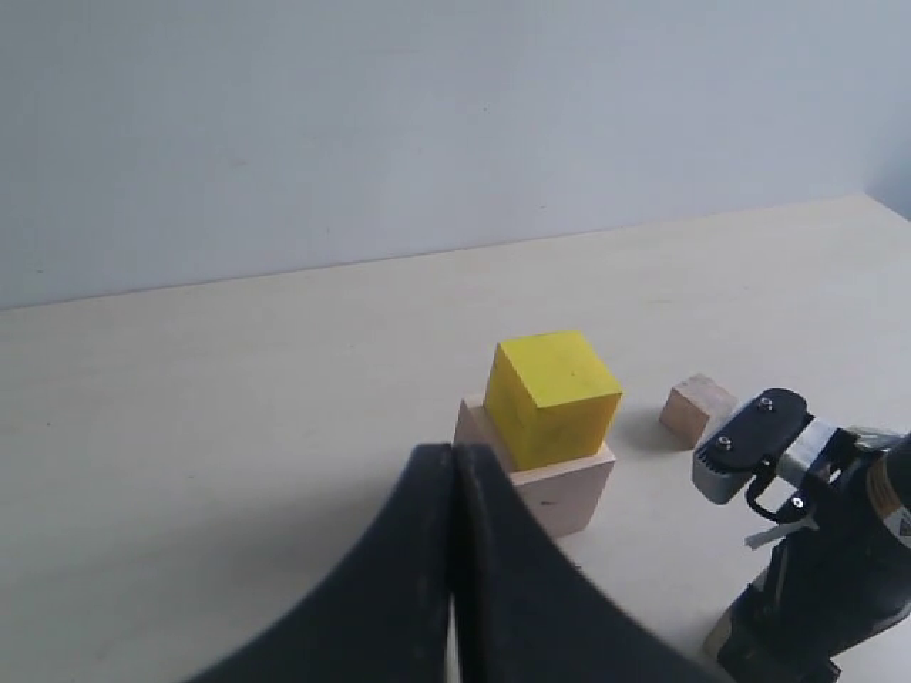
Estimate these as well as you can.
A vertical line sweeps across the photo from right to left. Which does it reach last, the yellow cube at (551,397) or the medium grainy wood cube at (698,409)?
the yellow cube
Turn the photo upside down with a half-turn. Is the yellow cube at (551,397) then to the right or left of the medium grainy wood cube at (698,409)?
right
